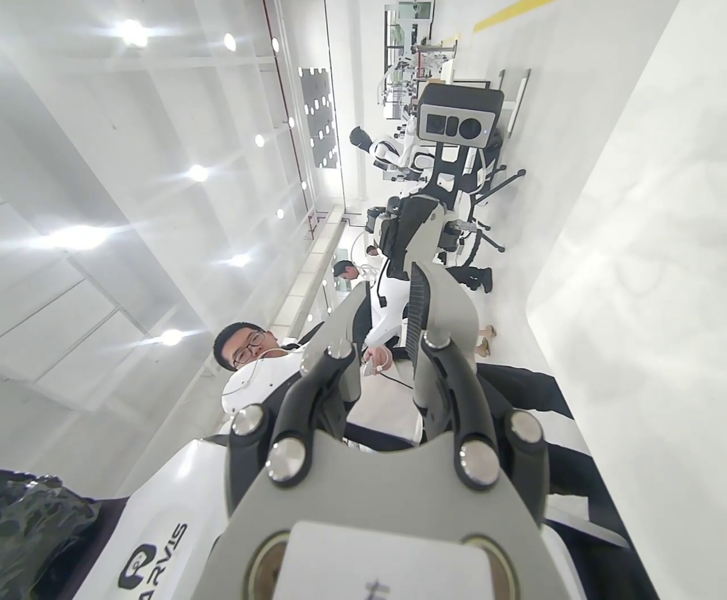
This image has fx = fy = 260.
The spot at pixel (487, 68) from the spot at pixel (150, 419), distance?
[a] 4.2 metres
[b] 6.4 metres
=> [b]
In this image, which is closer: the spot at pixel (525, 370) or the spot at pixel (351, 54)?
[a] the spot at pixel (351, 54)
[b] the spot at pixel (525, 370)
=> [b]
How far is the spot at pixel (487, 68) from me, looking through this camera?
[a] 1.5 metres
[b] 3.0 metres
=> [b]
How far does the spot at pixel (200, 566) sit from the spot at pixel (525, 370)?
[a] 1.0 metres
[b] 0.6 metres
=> [a]
